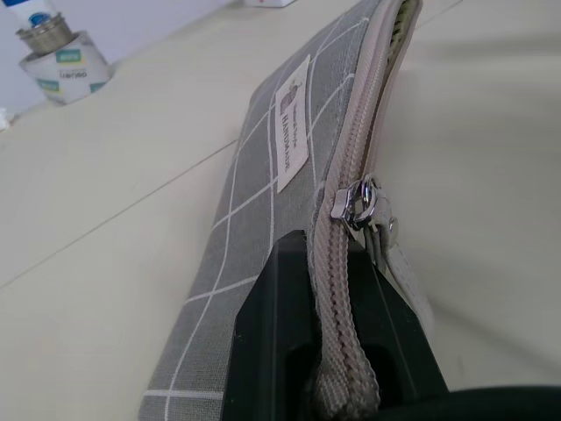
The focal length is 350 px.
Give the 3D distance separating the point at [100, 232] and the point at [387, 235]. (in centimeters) Measured in 3D, the distance from the point at [100, 232] to the point at [387, 235] is 19.3 cm.
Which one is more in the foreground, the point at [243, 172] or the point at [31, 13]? Comparing the point at [243, 172] and the point at [31, 13], the smaller distance from the camera belongs to the point at [243, 172].
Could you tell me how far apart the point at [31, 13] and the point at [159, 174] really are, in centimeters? A straight line from the point at [31, 13] to the point at [159, 174] would be 31.9 cm long.
